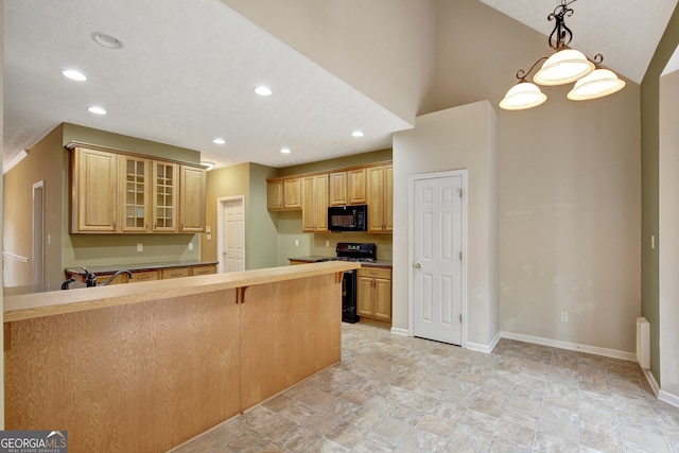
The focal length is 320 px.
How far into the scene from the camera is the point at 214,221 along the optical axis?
6848mm

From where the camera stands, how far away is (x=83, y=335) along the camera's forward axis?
1.63m

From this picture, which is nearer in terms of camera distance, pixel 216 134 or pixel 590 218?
pixel 590 218

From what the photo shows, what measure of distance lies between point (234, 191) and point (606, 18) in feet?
19.1

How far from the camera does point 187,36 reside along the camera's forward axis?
85.7 inches

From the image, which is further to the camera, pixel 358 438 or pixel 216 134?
pixel 216 134

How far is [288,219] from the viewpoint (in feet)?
21.6

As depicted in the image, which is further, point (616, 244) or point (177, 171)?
point (177, 171)

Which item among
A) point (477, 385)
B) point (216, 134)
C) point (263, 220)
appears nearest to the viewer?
point (477, 385)

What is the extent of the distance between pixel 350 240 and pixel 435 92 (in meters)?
2.73

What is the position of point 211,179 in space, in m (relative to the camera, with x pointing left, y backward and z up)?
(2.78, -6.89, 1.01)

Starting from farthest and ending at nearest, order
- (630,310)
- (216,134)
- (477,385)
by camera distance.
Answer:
(216,134) → (630,310) → (477,385)

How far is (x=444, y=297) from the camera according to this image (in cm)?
390

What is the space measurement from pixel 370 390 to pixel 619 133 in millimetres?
3744

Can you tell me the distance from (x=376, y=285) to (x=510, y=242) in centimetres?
188

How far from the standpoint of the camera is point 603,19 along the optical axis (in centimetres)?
268

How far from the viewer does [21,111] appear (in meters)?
3.52

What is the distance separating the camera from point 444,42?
15.5 ft

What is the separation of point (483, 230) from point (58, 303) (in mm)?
3674

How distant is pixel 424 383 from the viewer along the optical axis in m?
2.87

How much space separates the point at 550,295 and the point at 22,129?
23.1ft

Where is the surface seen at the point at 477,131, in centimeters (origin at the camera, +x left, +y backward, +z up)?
(-161, -368, 111)

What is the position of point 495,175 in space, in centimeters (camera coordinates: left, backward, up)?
(-196, -398, 64)
